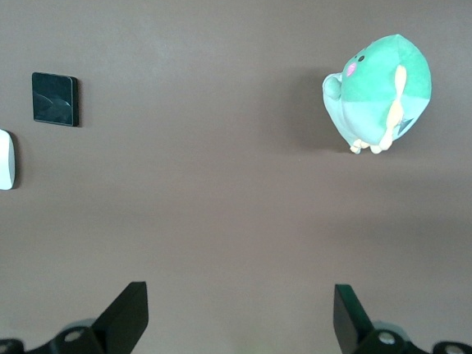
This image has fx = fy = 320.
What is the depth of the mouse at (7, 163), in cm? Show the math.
True span ≈ 11.0 cm
Edge pixels: (7, 131), (7, 190)
Span in pixels = 190 − 131 = 59 px
Distance = focal length × true span ÷ span in pixels = 320 × 11.0 ÷ 59 = 59.7 cm
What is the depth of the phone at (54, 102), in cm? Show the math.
True span ≈ 8.3 cm
Edge pixels: (54, 75), (54, 123)
Span in pixels = 123 − 75 = 48 px
Distance = focal length × true span ÷ span in pixels = 320 × 8.3 ÷ 48 = 55.3 cm
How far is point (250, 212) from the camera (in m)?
0.58
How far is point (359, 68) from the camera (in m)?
0.36
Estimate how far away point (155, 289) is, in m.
0.63
